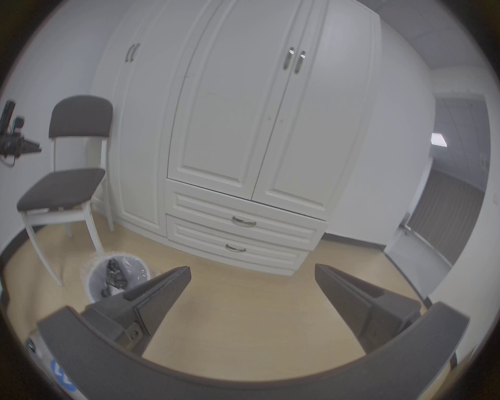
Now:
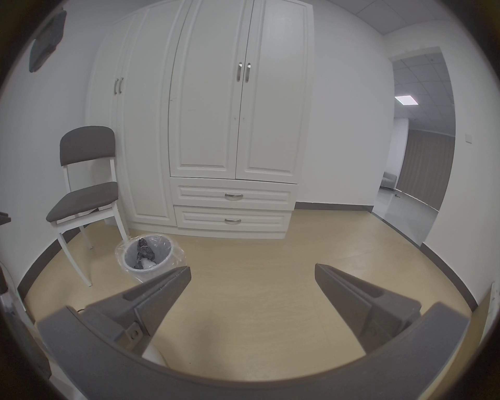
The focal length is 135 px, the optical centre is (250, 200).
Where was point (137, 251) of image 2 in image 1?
[105, 274]
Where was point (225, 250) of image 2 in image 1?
[219, 281]
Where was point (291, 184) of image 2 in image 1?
[320, 220]
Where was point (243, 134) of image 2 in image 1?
[276, 143]
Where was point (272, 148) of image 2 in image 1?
[309, 171]
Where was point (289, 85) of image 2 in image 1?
[347, 93]
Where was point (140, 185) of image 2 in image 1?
[131, 179]
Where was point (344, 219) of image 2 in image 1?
[355, 258]
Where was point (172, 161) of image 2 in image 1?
[173, 159]
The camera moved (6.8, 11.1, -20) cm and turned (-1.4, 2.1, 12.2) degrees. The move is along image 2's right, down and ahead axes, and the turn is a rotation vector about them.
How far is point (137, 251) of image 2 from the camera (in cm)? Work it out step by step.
In image 1: (105, 274)
Lens distortion: too large to triangulate
Depth ≈ 47.5 cm
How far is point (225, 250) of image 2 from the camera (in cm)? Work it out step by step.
In image 1: (219, 281)
Lens distortion: too large to triangulate
Depth ≈ 85.1 cm
